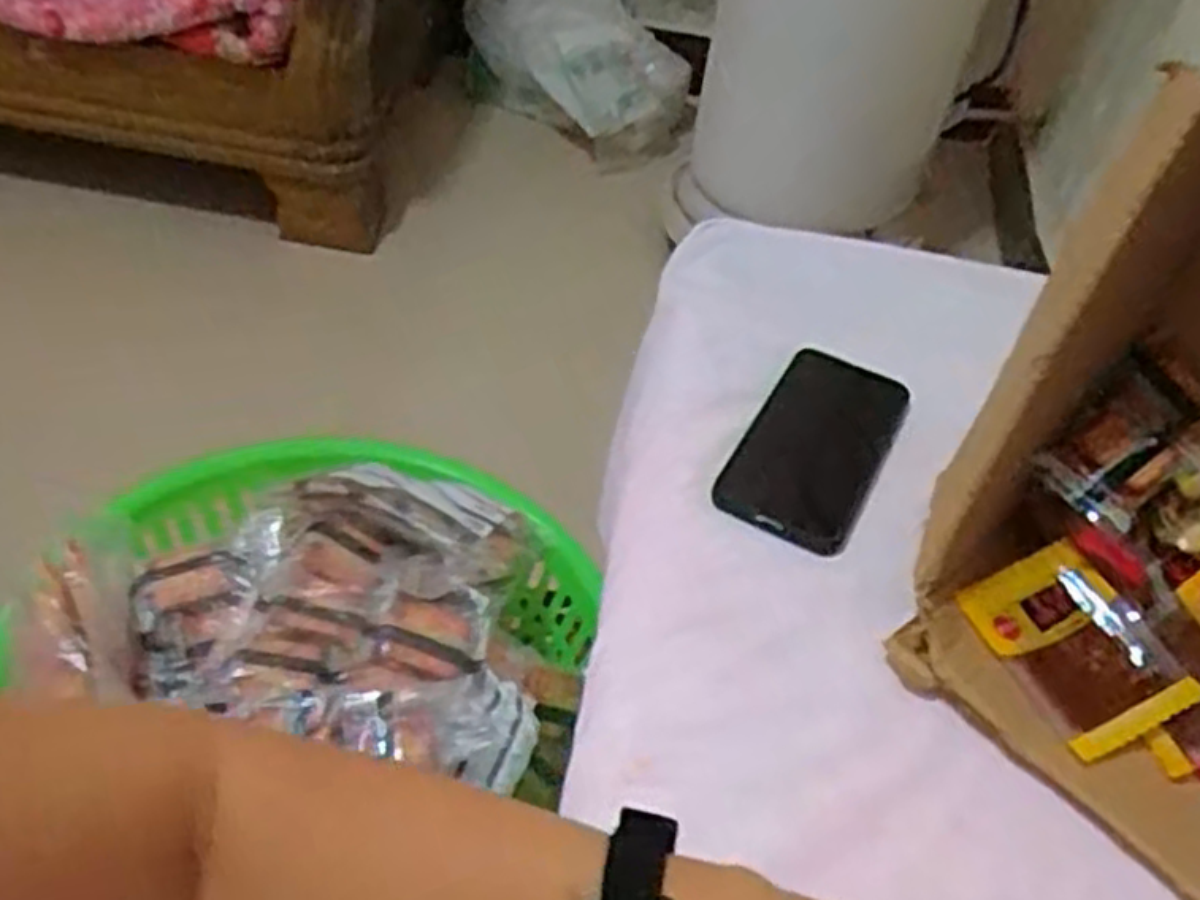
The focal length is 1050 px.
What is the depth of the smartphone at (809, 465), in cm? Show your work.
Edges: (851, 363), (769, 534)
Real span across the line of sight ≈ 11.1 cm
Span in the image = sqrt((851 - 769)^2 + (534 - 363)^2) = 190 px
Distance = focal length * real span / span in the image = 1050 * 11.1 / 190 = 61.3 cm
